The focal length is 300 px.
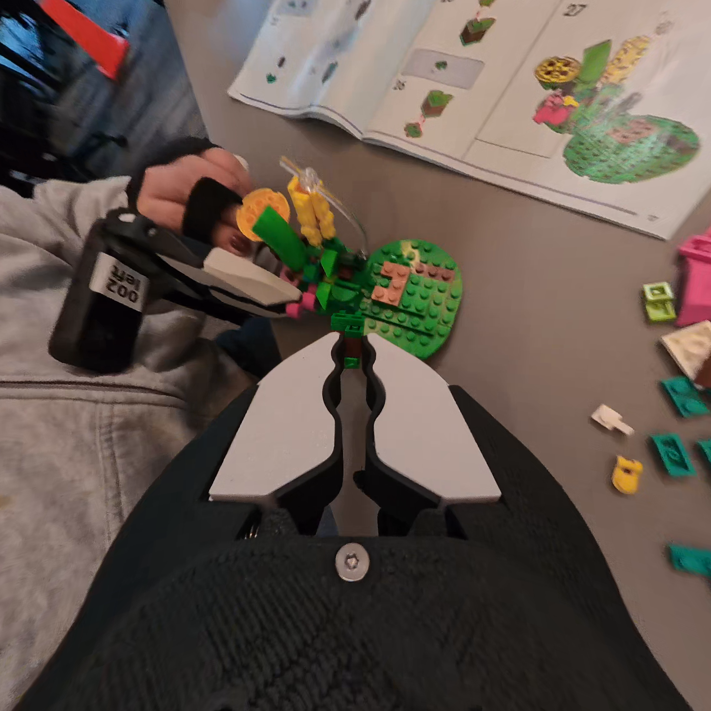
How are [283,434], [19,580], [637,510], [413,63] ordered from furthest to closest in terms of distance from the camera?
[413,63] > [19,580] > [637,510] > [283,434]

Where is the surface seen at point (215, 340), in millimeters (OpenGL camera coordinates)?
(-214, 22, -456)

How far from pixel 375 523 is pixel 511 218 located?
199mm

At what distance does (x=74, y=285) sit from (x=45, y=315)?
0.167 feet

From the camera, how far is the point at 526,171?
167 millimetres

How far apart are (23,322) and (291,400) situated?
25.7 centimetres

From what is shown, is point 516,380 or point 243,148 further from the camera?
point 243,148

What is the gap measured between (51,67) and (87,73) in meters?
0.750

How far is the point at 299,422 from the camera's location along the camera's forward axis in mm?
82

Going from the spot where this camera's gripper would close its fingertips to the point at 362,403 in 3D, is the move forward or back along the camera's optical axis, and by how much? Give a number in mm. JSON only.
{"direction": "forward", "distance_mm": 56}

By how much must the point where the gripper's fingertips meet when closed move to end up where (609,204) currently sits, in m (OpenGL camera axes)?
(0.126, 0.066, -0.003)

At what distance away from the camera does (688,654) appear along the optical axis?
119mm

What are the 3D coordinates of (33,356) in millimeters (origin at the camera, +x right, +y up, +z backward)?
(-222, 0, -205)

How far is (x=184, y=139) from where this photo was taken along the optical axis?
209 millimetres

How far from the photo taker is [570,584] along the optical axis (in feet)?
0.165

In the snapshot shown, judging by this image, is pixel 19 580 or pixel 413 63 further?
pixel 413 63

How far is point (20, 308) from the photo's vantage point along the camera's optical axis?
0.219 meters

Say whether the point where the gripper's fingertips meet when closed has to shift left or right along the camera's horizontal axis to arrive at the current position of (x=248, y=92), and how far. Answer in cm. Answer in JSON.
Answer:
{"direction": "left", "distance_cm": 10.6}

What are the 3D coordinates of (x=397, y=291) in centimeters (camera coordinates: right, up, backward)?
(2.4, 3.7, -17.1)

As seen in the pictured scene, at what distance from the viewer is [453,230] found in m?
0.184

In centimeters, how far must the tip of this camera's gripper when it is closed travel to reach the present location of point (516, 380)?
9.0

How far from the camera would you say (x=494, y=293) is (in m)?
0.169

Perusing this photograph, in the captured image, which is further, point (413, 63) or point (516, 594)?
point (413, 63)

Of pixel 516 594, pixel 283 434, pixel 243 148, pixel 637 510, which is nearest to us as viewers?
pixel 516 594

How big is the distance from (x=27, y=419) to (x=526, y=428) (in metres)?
0.298

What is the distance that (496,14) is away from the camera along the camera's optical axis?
0.597 feet

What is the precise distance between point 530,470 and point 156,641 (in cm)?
7.5
